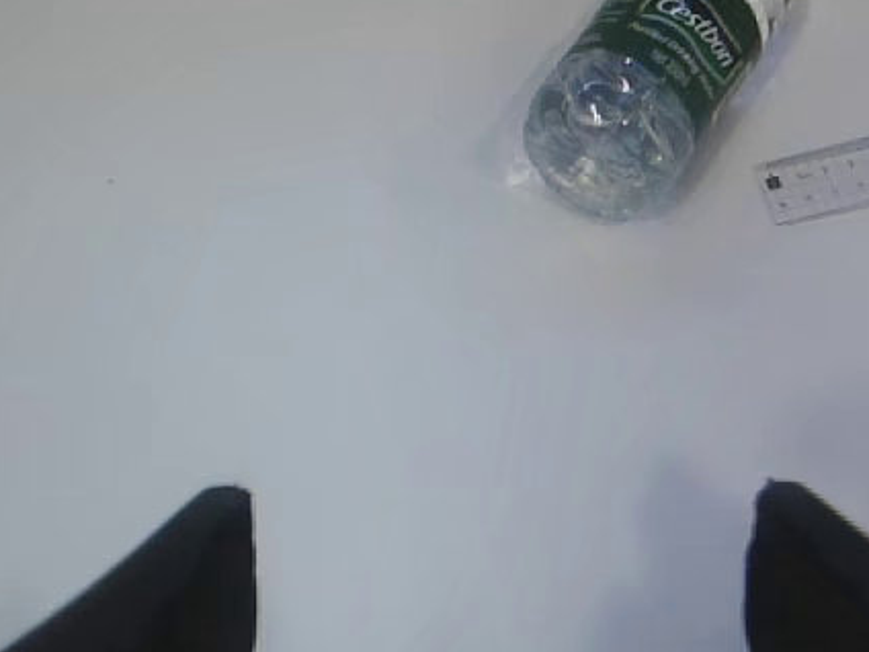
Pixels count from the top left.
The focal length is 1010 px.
- the bottle located at column 665, row 48 target offset from the fingertips: 6.1 cm to the right / 2.5 cm up / 26.5 cm forward
